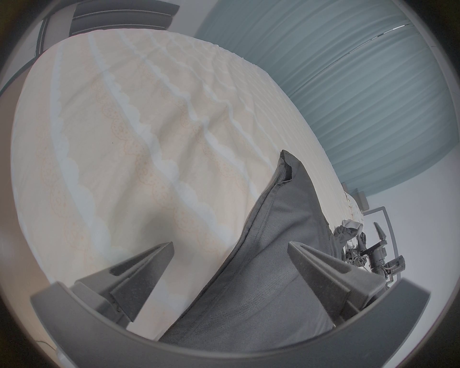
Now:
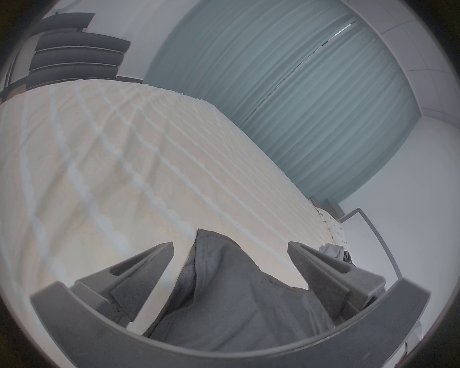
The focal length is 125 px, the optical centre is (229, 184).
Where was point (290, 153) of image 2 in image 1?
[332, 133]
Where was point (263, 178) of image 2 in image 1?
[310, 144]
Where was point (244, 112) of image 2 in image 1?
[294, 84]
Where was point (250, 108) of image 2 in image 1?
[301, 81]
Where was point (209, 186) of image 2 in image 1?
[282, 131]
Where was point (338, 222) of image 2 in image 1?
[362, 213]
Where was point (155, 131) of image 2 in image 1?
[243, 84]
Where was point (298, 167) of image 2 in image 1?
[337, 149]
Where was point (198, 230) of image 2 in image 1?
[283, 151]
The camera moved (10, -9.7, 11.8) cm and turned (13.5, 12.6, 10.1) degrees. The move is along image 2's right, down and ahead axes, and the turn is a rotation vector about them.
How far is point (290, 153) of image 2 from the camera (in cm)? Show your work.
In image 1: (332, 133)
Lens distortion: too large to triangulate
Estimated depth ≈ 134.4 cm
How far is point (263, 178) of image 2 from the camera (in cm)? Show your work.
In image 1: (310, 144)
Lens distortion: too large to triangulate
Estimated depth ≈ 58.3 cm
